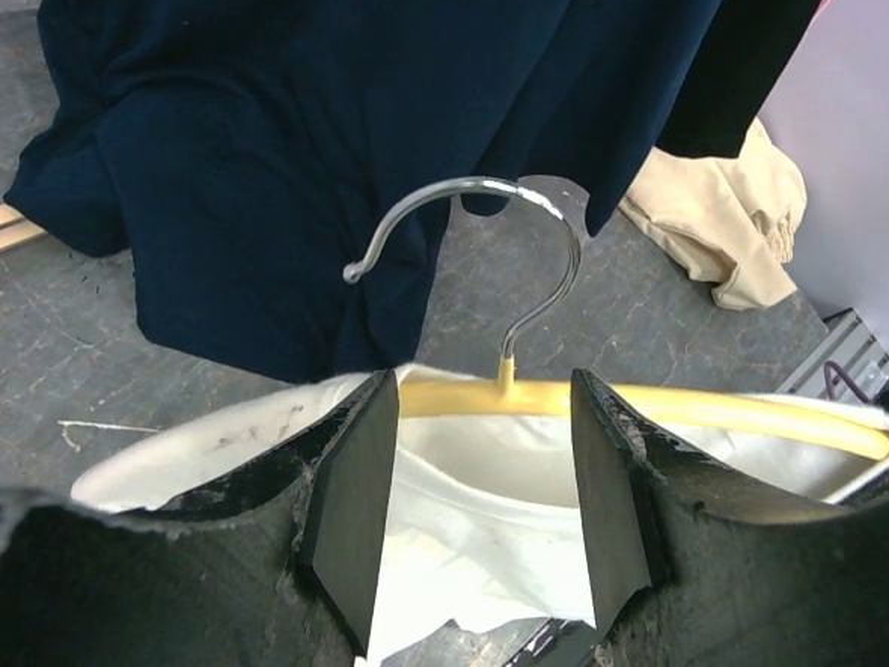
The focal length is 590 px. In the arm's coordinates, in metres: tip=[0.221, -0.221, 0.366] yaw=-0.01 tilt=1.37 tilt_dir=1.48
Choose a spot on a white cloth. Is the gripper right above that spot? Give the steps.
White cloth: at (510, 472)
Going straight down, the gripper lands at: (316, 532)
Gap right in the picture: about 0.037 m
Gap up in the picture: about -0.007 m (as if seen from straight overhead; perspective puts the point's pixel above the landing spot)
Picture right, in the arm's axes = (cos(yaw), sin(yaw)) = (cos(-0.01), sin(-0.01)) = (1.000, -0.010)
Picture up, in the arm's axes = (-sin(yaw), cos(yaw)) = (0.010, 1.000)
Move = gap right * picture right + gap up * picture up = 0.037 * (1.000, -0.010) + (-0.007) * (0.010, 1.000) = (0.037, -0.007) m
Target = tip + move = (0.221, -0.221) + (0.037, -0.007) = (0.258, -0.228) m
Length of the move = sqrt(0.037^2 + (-0.007)^2) = 0.038 m
Lined up (within 0.02 m)? 0.038 >= 0.02, so no
